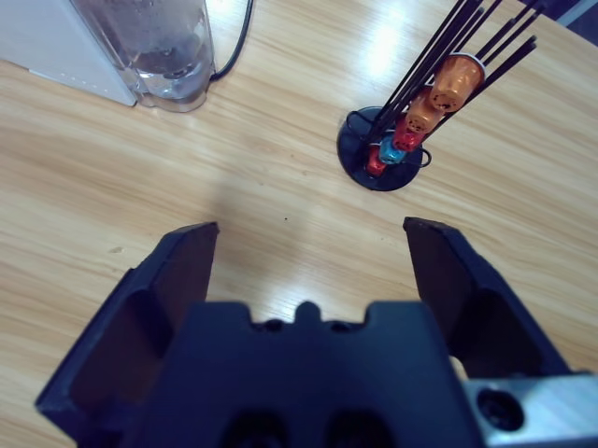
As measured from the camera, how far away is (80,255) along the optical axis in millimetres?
280

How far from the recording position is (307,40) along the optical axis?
361 millimetres

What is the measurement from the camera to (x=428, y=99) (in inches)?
8.22

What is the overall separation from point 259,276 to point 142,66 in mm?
229

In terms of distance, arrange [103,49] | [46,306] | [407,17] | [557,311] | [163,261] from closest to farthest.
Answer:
[163,261], [103,49], [46,306], [557,311], [407,17]

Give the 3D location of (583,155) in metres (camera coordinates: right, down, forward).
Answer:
(0.423, -0.126, 0.412)

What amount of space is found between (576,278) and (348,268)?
0.330 meters

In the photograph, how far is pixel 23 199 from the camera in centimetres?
27.8

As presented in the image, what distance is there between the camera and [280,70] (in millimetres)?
349

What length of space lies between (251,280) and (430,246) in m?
0.234

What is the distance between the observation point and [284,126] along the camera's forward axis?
0.339m

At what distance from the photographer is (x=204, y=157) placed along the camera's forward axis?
31.6 centimetres

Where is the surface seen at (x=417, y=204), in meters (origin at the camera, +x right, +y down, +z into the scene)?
(0.141, -0.041, 0.353)

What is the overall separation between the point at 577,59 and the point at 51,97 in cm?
76.6

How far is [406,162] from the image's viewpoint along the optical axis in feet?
1.130

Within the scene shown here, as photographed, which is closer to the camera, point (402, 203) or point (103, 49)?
point (103, 49)

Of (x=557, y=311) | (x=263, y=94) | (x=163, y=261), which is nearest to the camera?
(x=163, y=261)

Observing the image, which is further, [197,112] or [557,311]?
[557,311]

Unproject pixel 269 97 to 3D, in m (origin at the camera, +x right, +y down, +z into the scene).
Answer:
(-0.046, -0.172, 0.341)

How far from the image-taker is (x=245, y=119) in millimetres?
331

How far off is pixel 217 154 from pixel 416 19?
1.148 ft

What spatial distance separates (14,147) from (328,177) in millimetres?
342
